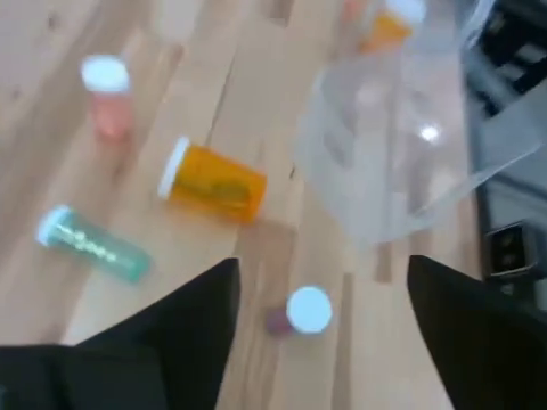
Q: Where should a highlight box go to cover the small bottle at 106,78, left or right?
A: left
Q: Counting objects from the left edge of the photo, would the small bottle at 106,78 be counted before the white cap at 309,302?
A: yes
Q: Suppose the wrist-camera picture is spun 180 degrees. Of the white cap at 309,302 or the small bottle at 106,78, which ends up closer to the image's bottom?
A: the small bottle
